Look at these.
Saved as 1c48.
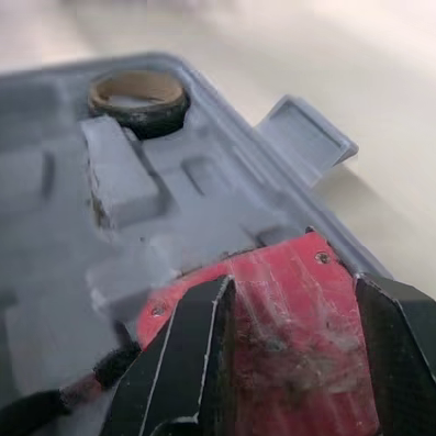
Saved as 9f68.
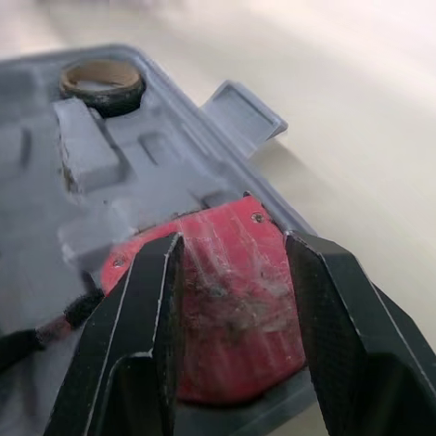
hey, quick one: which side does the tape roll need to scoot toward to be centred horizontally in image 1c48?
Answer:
right
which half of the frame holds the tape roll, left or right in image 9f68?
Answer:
left
